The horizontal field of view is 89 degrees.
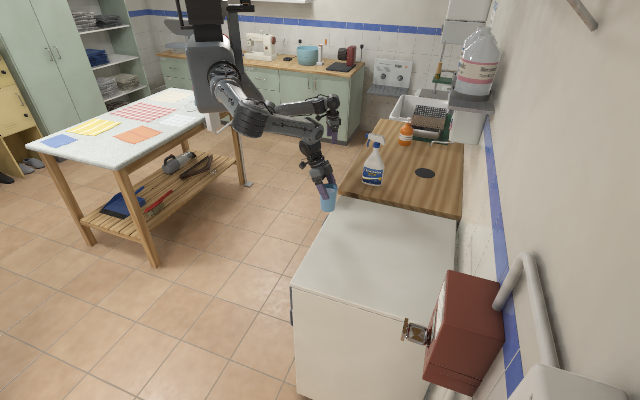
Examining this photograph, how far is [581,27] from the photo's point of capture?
1.918ft

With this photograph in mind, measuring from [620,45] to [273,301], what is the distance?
6.657 feet

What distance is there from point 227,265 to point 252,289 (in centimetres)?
30.6

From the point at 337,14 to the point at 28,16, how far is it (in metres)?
2.98

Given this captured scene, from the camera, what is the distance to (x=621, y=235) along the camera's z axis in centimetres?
34.5

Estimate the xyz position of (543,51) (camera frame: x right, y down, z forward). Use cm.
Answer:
(53.8, -35.7, 79.0)

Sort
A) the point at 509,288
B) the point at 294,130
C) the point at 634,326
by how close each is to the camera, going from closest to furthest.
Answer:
the point at 634,326
the point at 509,288
the point at 294,130

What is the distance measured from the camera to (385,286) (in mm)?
1168

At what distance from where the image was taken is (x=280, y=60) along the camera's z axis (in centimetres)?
393.8

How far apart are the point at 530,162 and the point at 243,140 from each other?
3.74m

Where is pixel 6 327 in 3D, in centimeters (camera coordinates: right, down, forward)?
(-186.5, 75.8, 195.4)

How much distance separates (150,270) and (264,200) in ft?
3.65

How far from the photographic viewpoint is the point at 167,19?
402.8cm

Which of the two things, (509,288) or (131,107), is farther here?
(131,107)

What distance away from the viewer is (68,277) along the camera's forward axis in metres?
2.27

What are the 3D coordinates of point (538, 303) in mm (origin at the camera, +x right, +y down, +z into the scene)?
(310, 147, 466)

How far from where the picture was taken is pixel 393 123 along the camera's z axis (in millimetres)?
2380

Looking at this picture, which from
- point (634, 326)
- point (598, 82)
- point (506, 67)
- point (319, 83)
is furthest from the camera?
point (319, 83)

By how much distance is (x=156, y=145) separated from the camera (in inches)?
81.03

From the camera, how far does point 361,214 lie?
4.948 feet

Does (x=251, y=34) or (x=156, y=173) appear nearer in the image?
(x=156, y=173)

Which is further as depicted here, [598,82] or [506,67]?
[506,67]

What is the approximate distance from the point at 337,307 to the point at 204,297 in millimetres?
1315
